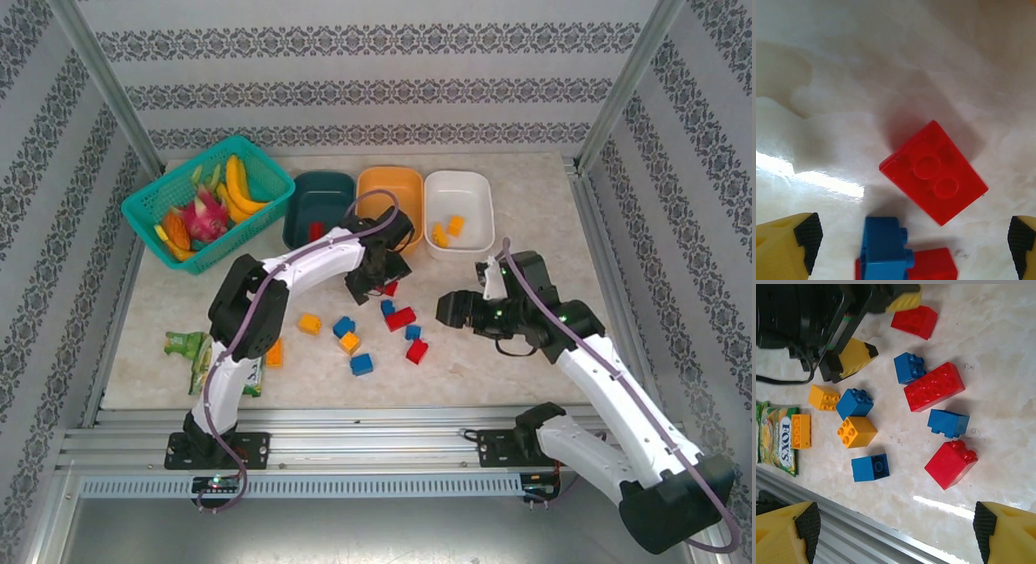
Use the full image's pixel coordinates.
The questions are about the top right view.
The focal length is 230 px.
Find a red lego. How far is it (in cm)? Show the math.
Location: (933, 172)
Edges: (908, 196), (961, 154)
Apparent span = sqrt((961 - 908)**2 + (196 - 154)**2) = 68 px
Physical span ~ 3.2 cm
Distance = focal length * physical span / apparent span = 230 * 3.2 / 68 = 10.8 cm
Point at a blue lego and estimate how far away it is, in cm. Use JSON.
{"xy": [883, 248], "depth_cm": 11.5}
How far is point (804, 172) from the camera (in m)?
0.115
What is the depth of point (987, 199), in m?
0.150
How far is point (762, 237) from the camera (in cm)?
7.0
